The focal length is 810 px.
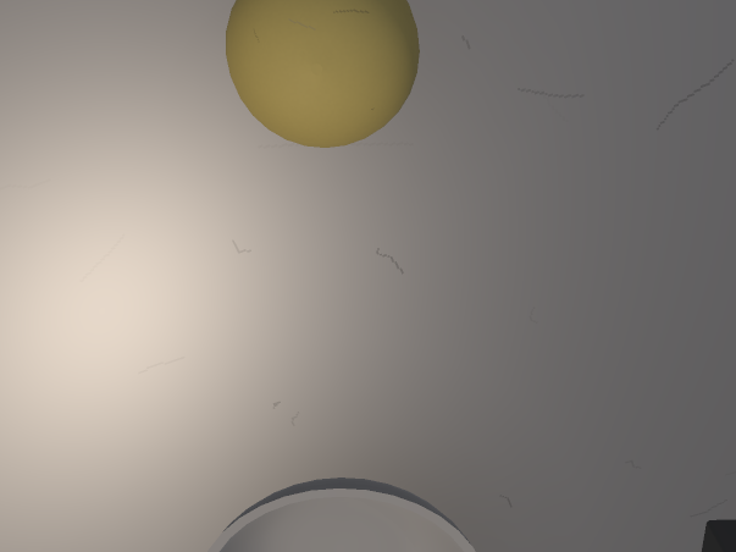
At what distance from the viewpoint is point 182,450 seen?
0.834 ft

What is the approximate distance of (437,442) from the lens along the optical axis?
0.827 feet

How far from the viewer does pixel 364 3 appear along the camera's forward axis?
0.530ft

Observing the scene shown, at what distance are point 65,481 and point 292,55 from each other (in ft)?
0.55

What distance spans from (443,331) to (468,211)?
38 mm

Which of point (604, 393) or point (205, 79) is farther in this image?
point (604, 393)

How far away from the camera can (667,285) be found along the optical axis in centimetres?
22.8

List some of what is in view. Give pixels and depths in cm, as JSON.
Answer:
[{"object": "ball", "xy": [322, 59], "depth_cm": 16.0}]

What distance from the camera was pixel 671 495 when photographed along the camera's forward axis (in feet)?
0.85

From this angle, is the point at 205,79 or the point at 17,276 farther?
the point at 17,276

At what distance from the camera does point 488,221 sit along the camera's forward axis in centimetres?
22.0

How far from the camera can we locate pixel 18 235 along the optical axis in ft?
0.73

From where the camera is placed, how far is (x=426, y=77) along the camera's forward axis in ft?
0.67

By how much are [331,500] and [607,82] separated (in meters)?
0.15

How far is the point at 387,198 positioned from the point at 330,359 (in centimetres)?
5.3

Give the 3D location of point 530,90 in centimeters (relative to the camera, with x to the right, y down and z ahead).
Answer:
(4.2, -4.7, 20.5)

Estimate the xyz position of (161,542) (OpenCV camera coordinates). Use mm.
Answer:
(-69, 89, 271)
